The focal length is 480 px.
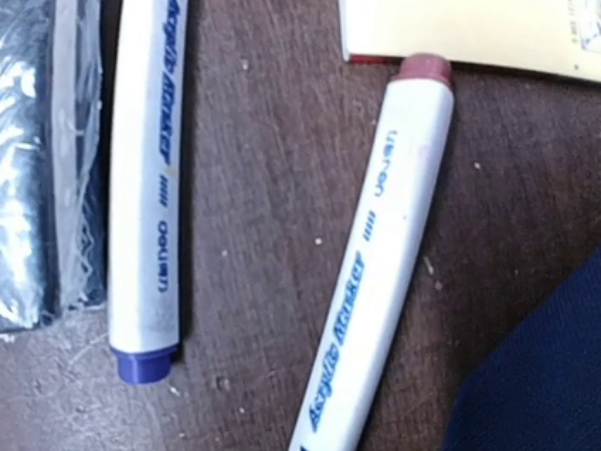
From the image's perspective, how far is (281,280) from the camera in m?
0.091

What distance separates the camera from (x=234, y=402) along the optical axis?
0.090m

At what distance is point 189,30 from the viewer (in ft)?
0.297

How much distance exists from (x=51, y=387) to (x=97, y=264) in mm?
32

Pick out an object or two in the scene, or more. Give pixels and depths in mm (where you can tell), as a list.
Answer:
- blue cap (145,368): 79 mm
- white acrylic marker (370,277)

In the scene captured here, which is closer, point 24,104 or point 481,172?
point 24,104

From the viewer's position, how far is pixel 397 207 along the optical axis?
83 millimetres

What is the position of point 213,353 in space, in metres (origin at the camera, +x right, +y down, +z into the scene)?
(-0.017, 0.025, 0.090)

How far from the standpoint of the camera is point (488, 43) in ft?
0.303

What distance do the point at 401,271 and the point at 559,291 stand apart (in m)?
0.040

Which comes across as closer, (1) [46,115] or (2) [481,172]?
(1) [46,115]

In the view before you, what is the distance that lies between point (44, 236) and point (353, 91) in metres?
0.063

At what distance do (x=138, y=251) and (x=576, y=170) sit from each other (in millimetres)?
93

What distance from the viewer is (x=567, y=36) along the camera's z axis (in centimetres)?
9.4

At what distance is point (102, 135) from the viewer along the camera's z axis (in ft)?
0.273

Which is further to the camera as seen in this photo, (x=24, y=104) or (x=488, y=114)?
(x=488, y=114)

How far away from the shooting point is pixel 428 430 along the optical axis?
9.3 centimetres

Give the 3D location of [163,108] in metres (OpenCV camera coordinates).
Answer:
(-0.024, -0.021, 0.082)
